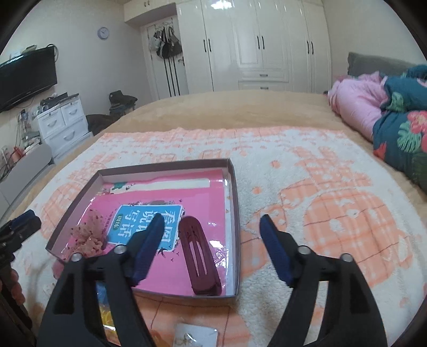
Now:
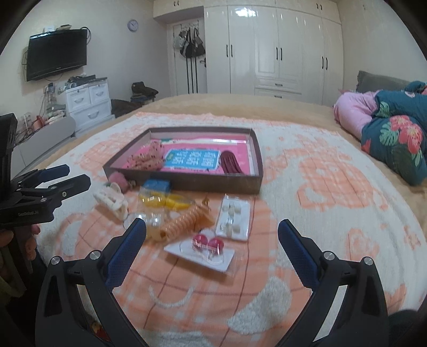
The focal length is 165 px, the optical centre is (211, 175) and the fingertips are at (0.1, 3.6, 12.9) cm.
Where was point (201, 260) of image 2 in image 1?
out of view
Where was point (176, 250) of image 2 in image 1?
out of view
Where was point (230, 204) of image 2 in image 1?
[186, 336]
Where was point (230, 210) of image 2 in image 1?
[187, 344]
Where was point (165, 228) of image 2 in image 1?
out of view
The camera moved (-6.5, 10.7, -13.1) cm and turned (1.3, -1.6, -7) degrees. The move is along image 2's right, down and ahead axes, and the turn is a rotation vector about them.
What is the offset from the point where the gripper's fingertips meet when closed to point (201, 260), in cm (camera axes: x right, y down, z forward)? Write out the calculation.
Match in image 1: out of view, so can't triangulate
Estimated depth ≈ 14.7 cm
Right of the camera ≈ -1.0 cm
Down from the camera ≈ 8.4 cm
Offset = (right, down, depth) − fingertips = (-1.0, 8.4, 14.7) − (0.1, 3.6, 12.9) = (-1.1, 4.8, 1.8) cm
Between the fingers? no
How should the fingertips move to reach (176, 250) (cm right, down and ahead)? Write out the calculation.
Match in image 1: out of view, so can't triangulate
Estimated depth ≈ 15.8 cm
Right of the camera ≈ -3.8 cm
Down from the camera ≈ 7.9 cm
Offset = (right, down, depth) − fingertips = (-3.8, 7.9, 15.8) − (0.1, 3.6, 12.9) = (-3.9, 4.3, 2.9) cm
Between the fingers? no
